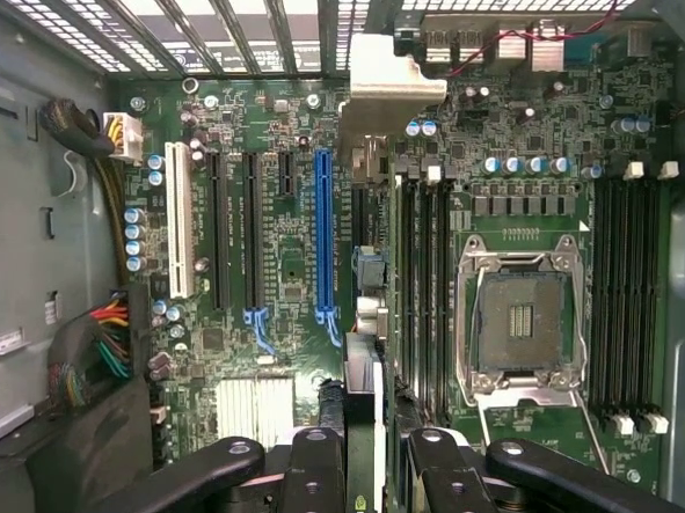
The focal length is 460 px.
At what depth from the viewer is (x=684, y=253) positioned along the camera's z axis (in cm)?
26.6

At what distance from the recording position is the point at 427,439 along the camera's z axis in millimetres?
106

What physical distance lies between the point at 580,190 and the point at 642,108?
61 millimetres

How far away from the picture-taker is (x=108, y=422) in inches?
8.02

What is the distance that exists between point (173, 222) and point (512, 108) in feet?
0.671

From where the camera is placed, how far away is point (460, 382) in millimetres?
272

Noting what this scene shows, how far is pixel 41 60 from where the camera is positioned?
0.200 m

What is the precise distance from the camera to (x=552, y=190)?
0.878 ft

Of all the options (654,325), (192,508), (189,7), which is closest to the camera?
(192,508)

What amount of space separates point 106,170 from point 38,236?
63 millimetres

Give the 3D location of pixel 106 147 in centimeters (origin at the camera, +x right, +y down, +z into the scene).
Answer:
(-11.2, -5.2, 21.4)

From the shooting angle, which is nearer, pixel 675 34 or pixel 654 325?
pixel 675 34

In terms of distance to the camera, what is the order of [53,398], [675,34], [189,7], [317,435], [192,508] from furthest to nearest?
[675,34]
[53,398]
[189,7]
[317,435]
[192,508]

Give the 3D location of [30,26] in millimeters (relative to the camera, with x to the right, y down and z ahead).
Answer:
(-128, -95, 185)

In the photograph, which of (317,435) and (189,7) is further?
(189,7)

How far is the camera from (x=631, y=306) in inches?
10.64

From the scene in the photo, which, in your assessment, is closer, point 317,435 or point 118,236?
point 317,435

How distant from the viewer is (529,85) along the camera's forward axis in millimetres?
259

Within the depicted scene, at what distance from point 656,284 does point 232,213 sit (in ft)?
0.835

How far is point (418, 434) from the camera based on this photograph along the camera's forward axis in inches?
4.26

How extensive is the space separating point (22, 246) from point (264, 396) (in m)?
0.147

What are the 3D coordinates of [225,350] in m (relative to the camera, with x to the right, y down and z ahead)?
(-0.069, 0.055, 0.269)

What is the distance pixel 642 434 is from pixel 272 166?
0.914ft
